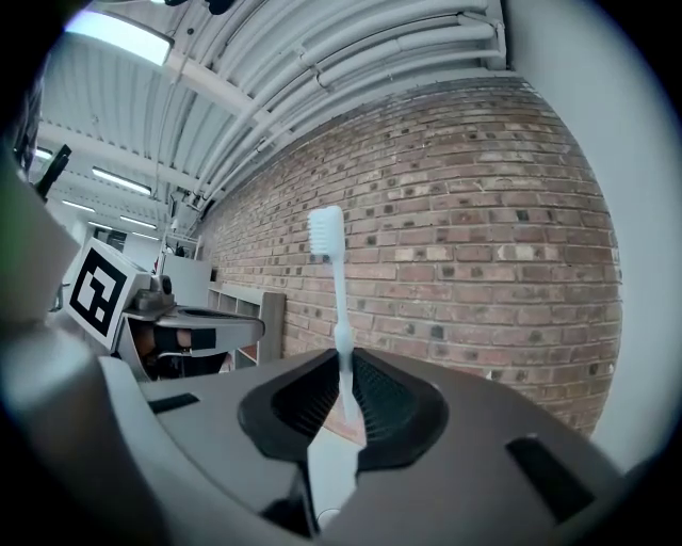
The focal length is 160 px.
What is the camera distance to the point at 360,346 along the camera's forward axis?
0.53m

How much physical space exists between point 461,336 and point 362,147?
887 mm

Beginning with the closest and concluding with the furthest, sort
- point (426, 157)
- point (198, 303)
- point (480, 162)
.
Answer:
point (480, 162) < point (426, 157) < point (198, 303)

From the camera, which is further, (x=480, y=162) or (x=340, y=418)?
(x=340, y=418)

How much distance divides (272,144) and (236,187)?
3.065ft

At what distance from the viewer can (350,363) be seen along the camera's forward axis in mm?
108

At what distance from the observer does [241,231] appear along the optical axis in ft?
4.06

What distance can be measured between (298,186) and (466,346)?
3.578ft

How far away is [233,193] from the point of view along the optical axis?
1648 mm

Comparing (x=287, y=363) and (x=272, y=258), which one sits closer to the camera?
(x=287, y=363)

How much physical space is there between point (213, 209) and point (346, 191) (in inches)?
111.18

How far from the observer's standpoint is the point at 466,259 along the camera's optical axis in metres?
0.41

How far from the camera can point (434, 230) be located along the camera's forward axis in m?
0.47

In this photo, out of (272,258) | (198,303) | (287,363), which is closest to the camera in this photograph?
(287,363)

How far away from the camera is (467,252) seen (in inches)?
16.06

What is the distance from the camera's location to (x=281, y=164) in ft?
3.56

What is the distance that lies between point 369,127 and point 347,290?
33.65 inches

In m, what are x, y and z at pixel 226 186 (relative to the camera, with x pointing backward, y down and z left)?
(-1.689, -1.134, 1.572)

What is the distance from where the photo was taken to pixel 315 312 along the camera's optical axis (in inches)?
25.93

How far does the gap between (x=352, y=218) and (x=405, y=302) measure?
1.273 ft

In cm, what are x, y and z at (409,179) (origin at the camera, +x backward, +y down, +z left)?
(-53.4, -34.7, -23.9)

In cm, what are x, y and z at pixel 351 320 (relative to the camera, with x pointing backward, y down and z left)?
(-57.0, 17.5, -1.9)

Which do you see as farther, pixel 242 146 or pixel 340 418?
pixel 242 146
